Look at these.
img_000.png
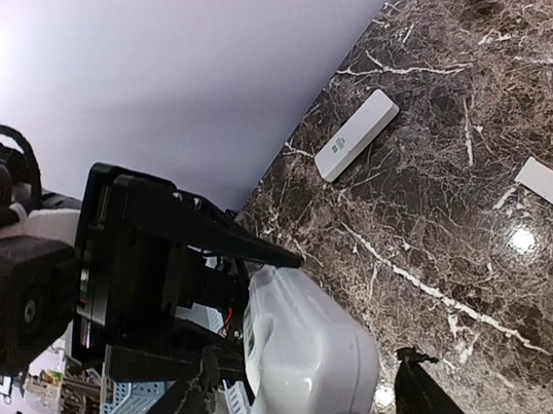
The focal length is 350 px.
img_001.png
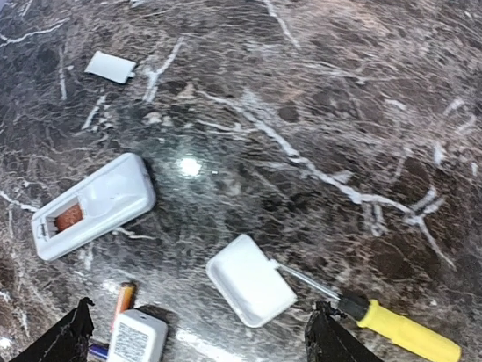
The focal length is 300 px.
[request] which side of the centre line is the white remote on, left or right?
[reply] Left
